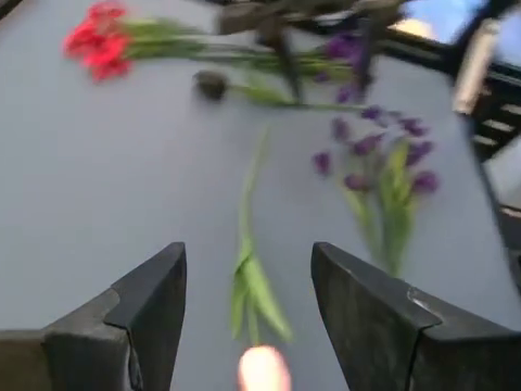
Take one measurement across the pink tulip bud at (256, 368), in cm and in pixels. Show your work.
Real size ≈ 4.2 cm
Edge pixels: (238, 368), (288, 368)
Size in pixels = 288 - 238 = 50 px
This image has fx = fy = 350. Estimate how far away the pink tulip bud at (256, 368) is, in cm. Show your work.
Distance from the camera = focal length * real size / size in pixels = 350 * 4.2 / 50 = 29.4 cm
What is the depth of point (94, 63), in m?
0.463
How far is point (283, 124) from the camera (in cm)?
48.4
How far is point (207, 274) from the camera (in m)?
0.342
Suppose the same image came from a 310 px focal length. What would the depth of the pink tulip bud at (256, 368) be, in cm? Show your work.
Distance from the camera = focal length * real size / size in pixels = 310 * 4.2 / 50 = 26.0 cm
